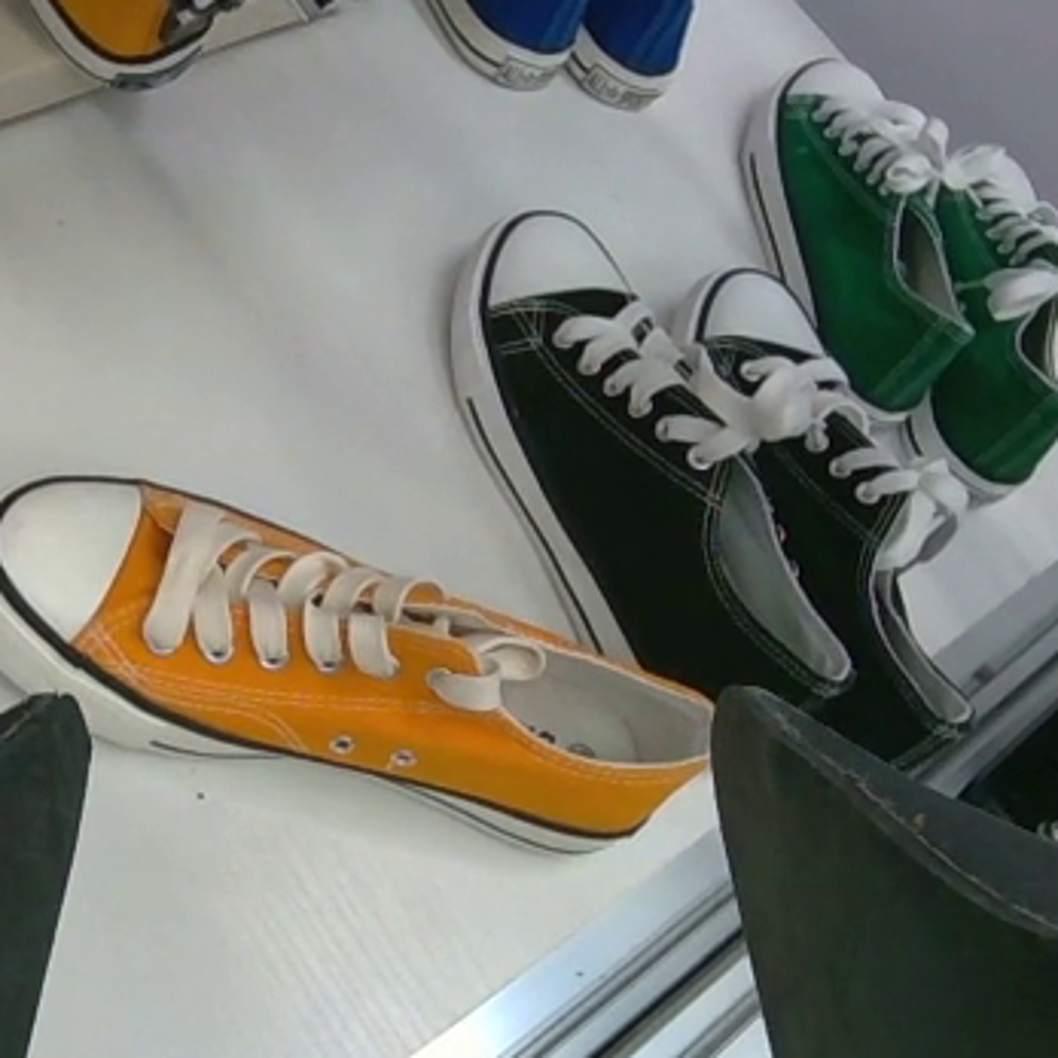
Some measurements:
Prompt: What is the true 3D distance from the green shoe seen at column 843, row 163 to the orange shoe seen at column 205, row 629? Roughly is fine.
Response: 46 centimeters

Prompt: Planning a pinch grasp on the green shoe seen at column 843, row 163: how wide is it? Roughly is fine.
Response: 8 centimeters

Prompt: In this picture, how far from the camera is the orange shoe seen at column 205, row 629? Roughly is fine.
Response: 36 centimeters

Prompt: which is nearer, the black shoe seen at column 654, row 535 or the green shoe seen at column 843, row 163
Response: the black shoe

